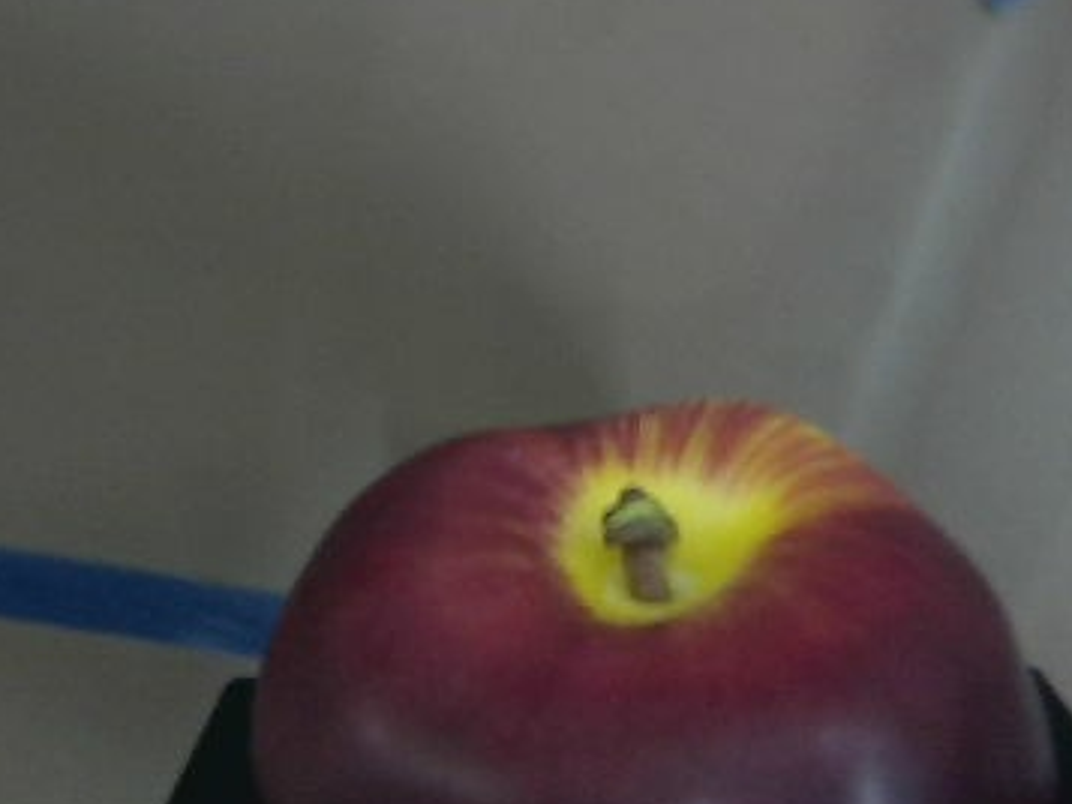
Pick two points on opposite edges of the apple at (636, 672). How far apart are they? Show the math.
Real span ≈ 7.3 cm
Opposite edges: (262, 672), (1025, 672)
Apparent span = 1025 - 262 = 763 px
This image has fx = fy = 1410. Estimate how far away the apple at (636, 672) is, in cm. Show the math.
Depth = focal length * real span / apparent span = 1410 * 7.3 / 763 = 13.5 cm
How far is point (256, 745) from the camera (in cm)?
13.2
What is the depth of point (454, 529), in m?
0.141
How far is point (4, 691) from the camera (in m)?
0.185
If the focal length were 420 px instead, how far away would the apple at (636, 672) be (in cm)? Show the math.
Depth = focal length * real span / apparent span = 420 * 7.3 / 763 = 4.0 cm
